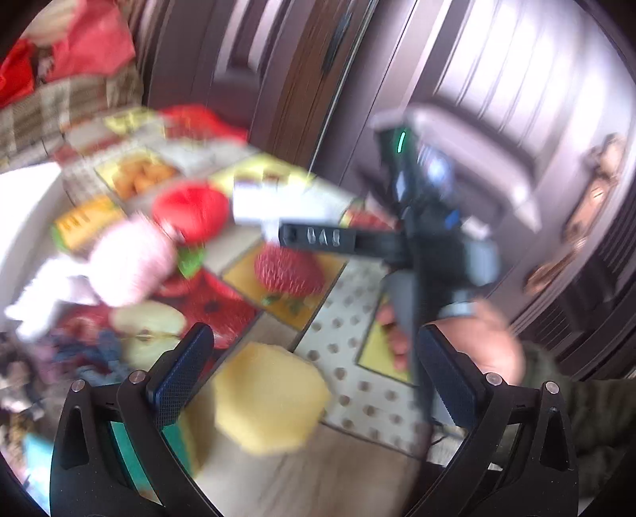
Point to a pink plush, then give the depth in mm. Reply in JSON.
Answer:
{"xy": [131, 266], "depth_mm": 126}

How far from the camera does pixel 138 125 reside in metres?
0.344

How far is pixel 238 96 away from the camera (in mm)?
586

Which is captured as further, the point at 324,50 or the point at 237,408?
the point at 324,50

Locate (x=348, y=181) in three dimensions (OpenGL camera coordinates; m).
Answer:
(0.087, 0.205, -0.597)

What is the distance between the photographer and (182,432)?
0.334 ft

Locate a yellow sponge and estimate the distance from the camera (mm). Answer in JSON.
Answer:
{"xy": [270, 397], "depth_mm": 115}

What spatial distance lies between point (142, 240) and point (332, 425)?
0.586 feet

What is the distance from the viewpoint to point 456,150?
0.391 meters

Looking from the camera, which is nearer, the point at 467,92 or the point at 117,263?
the point at 117,263

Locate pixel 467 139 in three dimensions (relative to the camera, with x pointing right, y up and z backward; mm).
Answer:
(301, 239, -368)

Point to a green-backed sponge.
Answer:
(175, 448)

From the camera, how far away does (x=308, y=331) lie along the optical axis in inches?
7.32

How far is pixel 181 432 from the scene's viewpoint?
0.333 feet

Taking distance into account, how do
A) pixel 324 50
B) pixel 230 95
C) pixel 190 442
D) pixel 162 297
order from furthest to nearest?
pixel 230 95, pixel 324 50, pixel 162 297, pixel 190 442

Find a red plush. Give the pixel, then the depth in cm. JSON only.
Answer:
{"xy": [190, 212], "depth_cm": 16.9}

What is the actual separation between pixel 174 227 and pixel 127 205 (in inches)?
5.01

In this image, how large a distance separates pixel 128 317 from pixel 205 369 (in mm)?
69

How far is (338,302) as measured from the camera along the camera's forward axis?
0.215 metres

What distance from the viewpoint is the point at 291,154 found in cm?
48.0

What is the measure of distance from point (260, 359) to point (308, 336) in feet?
0.189
